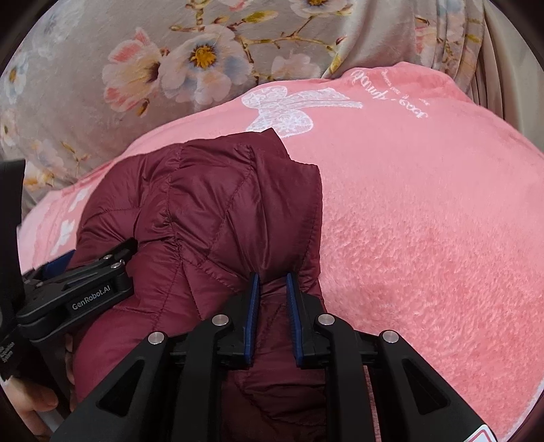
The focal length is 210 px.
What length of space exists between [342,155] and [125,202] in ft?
0.730

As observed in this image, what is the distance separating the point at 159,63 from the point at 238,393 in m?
0.565

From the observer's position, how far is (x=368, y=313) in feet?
0.337

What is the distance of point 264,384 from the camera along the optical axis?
75 millimetres

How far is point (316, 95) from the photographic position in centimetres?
37.8

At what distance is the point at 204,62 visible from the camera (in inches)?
14.01

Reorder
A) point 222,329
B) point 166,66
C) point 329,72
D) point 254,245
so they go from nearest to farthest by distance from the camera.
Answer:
point 222,329
point 254,245
point 166,66
point 329,72

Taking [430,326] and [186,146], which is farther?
[186,146]

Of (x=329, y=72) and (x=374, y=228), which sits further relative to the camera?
(x=329, y=72)

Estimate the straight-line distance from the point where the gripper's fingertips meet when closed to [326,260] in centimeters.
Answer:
3.8

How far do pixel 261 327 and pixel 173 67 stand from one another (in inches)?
21.03

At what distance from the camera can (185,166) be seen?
0.146 meters

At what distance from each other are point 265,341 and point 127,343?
7.7 centimetres

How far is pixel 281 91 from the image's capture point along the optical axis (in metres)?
0.415

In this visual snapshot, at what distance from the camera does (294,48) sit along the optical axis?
369mm

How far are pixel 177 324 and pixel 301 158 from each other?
0.199 metres

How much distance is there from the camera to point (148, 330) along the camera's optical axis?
0.090m

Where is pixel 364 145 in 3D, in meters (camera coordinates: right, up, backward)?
(0.105, 0.095, -0.214)

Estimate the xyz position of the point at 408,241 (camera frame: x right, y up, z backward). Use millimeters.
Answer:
(94, -9, -125)

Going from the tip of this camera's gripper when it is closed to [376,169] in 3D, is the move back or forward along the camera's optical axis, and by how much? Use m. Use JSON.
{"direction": "forward", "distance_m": 0.053}

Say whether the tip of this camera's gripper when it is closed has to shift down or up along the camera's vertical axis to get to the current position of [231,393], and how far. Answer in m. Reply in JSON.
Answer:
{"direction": "down", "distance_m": 0.038}

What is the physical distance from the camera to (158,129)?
0.450 meters

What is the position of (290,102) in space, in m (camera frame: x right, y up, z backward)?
(0.033, 0.250, -0.364)

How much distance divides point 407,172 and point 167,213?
20.9cm

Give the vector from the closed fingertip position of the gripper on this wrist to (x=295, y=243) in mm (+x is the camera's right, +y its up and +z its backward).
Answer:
(11, 28, 13)

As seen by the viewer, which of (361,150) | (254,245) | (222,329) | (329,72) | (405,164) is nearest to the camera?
(222,329)

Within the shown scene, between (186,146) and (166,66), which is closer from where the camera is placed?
(186,146)
